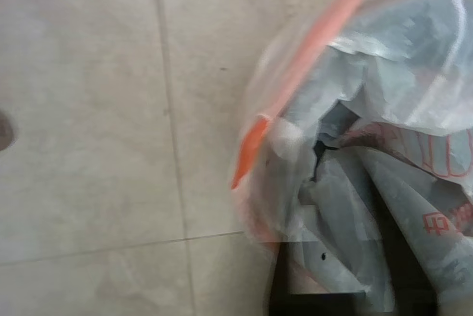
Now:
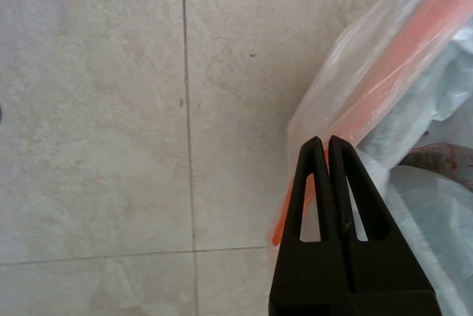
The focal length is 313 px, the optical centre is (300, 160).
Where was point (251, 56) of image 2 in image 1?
[222, 69]
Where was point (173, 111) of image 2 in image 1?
[159, 120]
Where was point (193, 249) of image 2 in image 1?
[185, 237]
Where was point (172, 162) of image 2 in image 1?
[161, 163]
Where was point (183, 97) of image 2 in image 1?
[166, 108]
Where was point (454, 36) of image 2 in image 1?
[329, 43]
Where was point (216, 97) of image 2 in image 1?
[195, 106]
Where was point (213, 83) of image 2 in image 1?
[192, 94]
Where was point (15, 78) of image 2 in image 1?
[25, 101]
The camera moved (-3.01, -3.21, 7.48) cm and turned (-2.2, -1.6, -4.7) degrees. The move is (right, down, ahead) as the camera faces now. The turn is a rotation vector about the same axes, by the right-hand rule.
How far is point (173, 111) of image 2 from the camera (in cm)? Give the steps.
In image 1: (159, 120)
Lens distortion: small
Without the rotation = (159, 120) rotated by (2.2, 1.6, 4.7) degrees = (173, 97)
Shift in y = 97 − 111 = -14 px
Pixels from centre = 97 − 160 = -63 px
Depth = (focal length × move down − pixels from centre × move ahead) / shift = (313 × (-3.21) − (-63) × 7.48) / (-14) = (-1004.73 − (-471.24)) / (-14) = -533.49 / (-14) = 38.1 cm
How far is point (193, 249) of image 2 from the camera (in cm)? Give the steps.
In image 1: (185, 237)
Lens distortion: small
Without the rotation = (185, 237) rotated by (2.2, 1.6, 4.7) degrees = (190, 215)
Shift in y = 215 − 249 = -34 px
Pixels from centre = 215 − 160 = 55 px
Depth = (focal length × move down − pixels from centre × move ahead) / shift = (313 × (-3.21) − 55 × 7.48) / (-34) = (-1004.73 − 411.4) / (-34) = -1416.13 / (-34) = 41.7 cm
